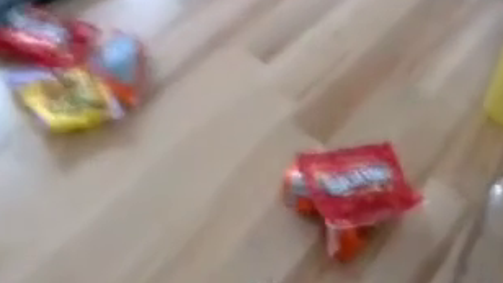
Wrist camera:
For the top red packet near x=363, y=193, the width is 3.0 in.
Measured from the camera, the top red packet near x=363, y=193 is 15.0 in away.
